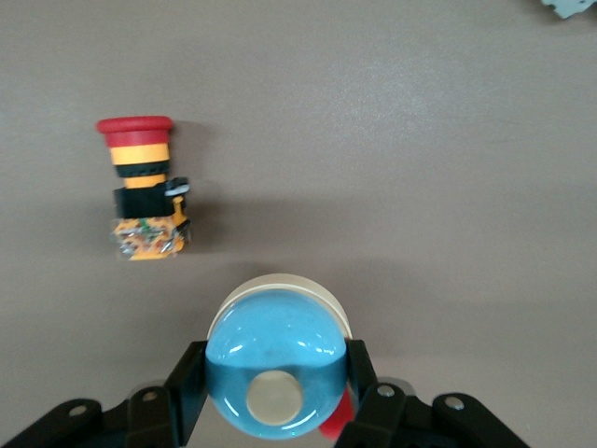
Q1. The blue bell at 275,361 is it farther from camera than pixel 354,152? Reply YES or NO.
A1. NO

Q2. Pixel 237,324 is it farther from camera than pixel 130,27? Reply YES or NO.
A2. NO

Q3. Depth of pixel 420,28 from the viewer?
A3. It's about 7.7 inches away.

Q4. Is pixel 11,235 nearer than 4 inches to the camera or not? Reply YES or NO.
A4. NO

